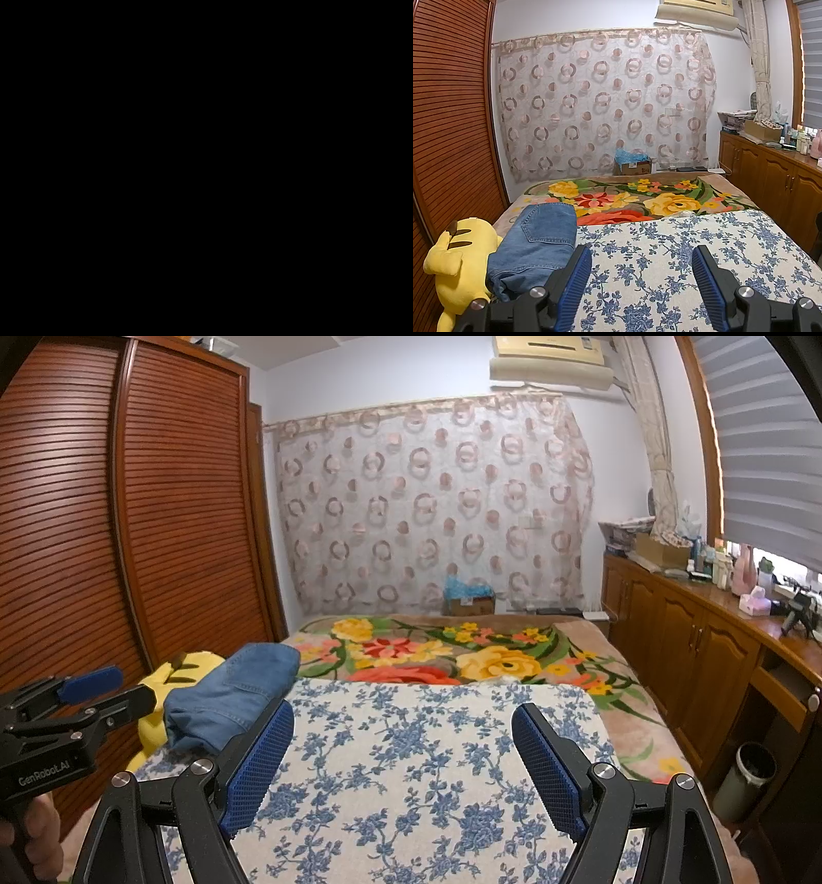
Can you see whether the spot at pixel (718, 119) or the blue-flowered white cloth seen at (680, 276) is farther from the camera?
The spot at pixel (718, 119)
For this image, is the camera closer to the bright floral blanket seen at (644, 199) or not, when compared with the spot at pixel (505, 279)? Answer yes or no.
No
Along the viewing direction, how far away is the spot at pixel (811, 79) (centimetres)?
125 centimetres
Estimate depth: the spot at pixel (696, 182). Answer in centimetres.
146 centimetres
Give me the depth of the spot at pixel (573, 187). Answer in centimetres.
145 centimetres
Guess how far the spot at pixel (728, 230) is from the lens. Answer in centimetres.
47 centimetres
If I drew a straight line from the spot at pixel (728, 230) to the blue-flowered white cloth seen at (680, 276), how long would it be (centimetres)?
21 centimetres
